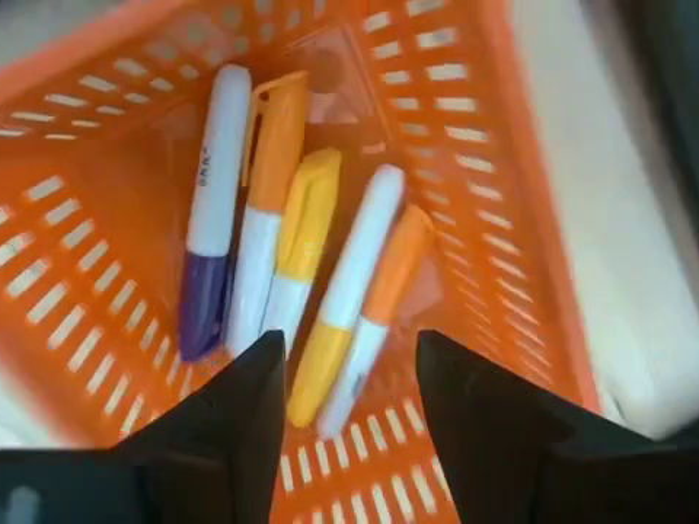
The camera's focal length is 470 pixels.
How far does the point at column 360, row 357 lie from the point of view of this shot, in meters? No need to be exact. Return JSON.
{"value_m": 0.15}

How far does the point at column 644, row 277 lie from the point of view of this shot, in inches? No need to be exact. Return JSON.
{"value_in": 7}

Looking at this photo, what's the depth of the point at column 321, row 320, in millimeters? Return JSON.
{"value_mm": 145}

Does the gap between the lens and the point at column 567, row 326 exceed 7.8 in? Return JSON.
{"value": false}

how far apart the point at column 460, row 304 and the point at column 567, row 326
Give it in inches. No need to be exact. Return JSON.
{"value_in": 2}

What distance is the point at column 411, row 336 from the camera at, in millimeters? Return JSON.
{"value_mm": 165}

